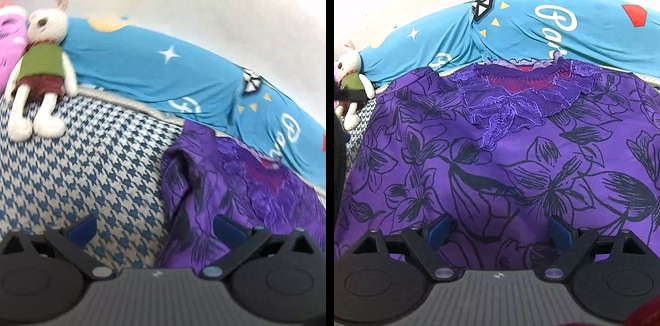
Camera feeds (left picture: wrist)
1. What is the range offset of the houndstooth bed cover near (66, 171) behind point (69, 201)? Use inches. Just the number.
1.3
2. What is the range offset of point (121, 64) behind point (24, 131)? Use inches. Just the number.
5.8
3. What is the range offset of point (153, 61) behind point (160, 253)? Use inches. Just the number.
6.8
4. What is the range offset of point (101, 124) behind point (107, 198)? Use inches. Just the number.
3.4
